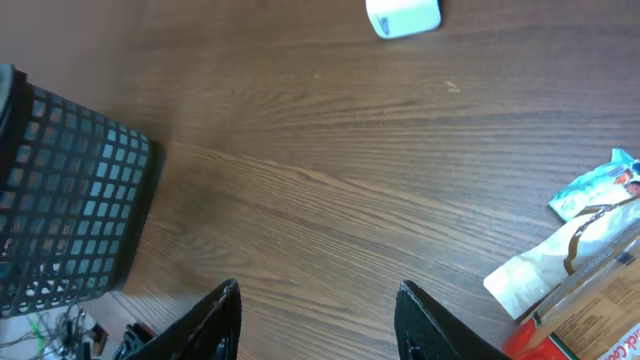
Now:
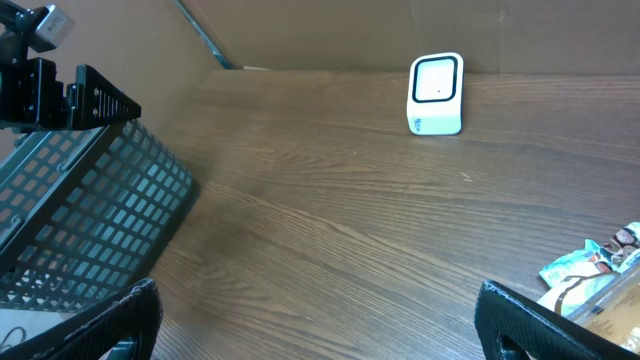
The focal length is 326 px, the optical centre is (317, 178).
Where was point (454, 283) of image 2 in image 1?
[446, 225]
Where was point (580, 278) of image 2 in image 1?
[603, 208]
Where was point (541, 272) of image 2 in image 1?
[551, 202]
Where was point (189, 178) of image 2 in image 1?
[145, 143]
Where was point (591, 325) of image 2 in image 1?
[616, 282]
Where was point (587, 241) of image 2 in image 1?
[615, 151]
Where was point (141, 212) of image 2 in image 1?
[99, 195]
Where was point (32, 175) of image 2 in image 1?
out of view
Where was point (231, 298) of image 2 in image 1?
[215, 267]
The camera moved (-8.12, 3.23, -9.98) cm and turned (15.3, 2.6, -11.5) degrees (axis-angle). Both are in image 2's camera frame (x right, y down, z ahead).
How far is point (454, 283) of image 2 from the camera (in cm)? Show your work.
In image 1: (446, 225)
Lens distortion: small
Corrected for the turn = (446, 225) rotated by (-15.3, -2.6, 11.5) degrees = (418, 344)
Parallax in y = 344 − 283 = 61 px
Pixels from centre = 344 − 178 = 166 px
Depth = (focal length × move down − pixels from centre × move ahead) / parallax = (326 × 3.23 − 166 × (-9.98)) / 61 = (1052.98 − (-1656.68)) / 61 = 2709.66 / 61 = 44.4 cm
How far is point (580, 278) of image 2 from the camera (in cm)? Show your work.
In image 1: (603, 208)
Lens distortion: small
Corrected for the turn = (603, 208) rotated by (-15.3, -2.6, 11.5) degrees = (580, 356)
Parallax in y = 356 − 278 = 78 px
Pixels from centre = 356 − 178 = 178 px
Depth = (focal length × move down − pixels from centre × move ahead) / parallax = (326 × 3.23 − 178 × (-9.98)) / 78 = (1052.98 − (-1776.44)) / 78 = 2829.42 / 78 = 36.3 cm
